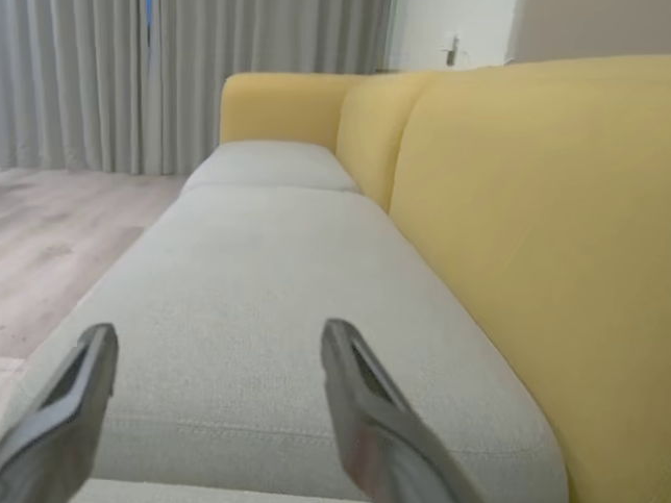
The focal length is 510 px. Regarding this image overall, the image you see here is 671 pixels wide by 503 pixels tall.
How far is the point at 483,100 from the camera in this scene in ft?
3.187

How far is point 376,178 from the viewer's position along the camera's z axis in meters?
1.601

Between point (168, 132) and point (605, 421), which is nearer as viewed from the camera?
point (605, 421)

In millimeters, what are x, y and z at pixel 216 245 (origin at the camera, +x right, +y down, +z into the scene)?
(-197, -12, 843)

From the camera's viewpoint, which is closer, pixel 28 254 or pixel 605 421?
pixel 605 421

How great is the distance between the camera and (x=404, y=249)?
0.984 meters

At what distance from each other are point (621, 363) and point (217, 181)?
121.1 cm

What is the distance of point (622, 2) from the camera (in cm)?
115.0

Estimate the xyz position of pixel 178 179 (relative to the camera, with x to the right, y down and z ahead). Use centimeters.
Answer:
(-101.9, -48.1, 329.2)

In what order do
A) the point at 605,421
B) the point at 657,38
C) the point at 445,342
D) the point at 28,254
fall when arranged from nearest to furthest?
the point at 605,421
the point at 445,342
the point at 657,38
the point at 28,254

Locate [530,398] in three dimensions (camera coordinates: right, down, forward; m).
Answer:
(0.195, 0.151, 0.570)

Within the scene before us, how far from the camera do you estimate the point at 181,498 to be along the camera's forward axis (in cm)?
32.9

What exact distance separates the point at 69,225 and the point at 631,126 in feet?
6.916

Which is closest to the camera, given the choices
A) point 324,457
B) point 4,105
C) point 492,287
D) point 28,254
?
point 324,457

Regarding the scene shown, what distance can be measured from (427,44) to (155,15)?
5.818 ft

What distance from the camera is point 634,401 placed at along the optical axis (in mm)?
495

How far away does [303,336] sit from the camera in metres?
0.570

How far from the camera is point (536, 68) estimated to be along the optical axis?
93.7 cm

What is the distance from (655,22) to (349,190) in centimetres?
75.2

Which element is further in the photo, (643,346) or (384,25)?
(384,25)

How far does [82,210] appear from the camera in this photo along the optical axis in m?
2.373

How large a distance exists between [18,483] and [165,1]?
143.11 inches

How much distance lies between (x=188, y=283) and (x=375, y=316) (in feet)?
0.808
